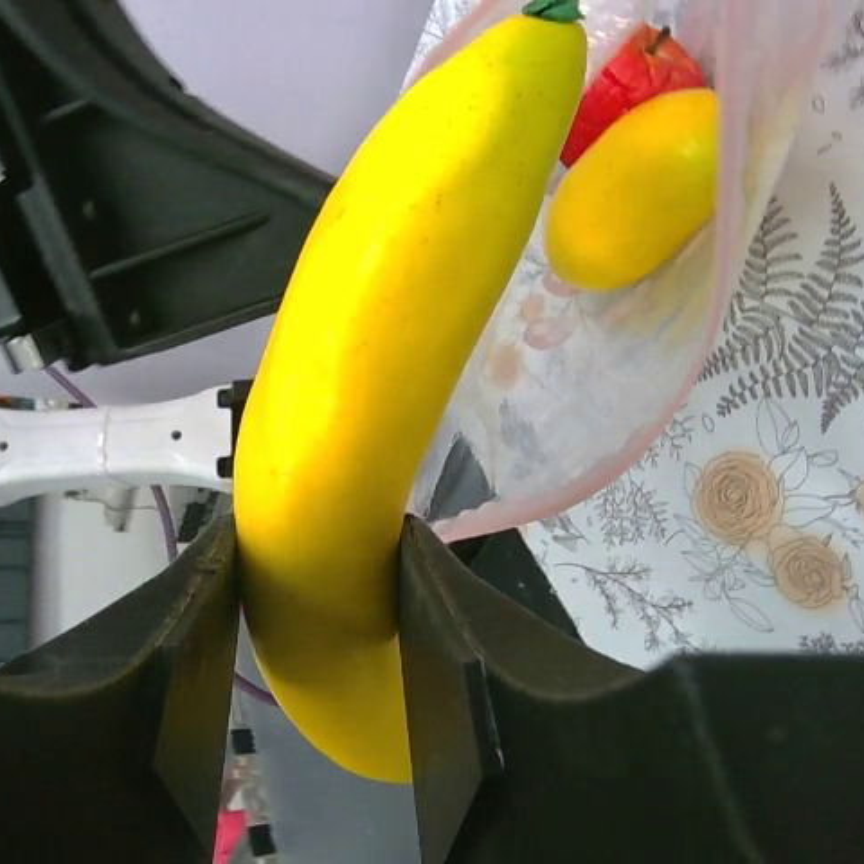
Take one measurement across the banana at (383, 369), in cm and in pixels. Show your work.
Actual size ≈ 12.3 cm
Opposite edges: (295, 724), (463, 50)
Size in pixels = √((463 − 295)² + (724 − 50)²) = 695 px
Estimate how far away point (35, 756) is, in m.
0.049
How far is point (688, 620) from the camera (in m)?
0.316
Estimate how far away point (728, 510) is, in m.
0.304
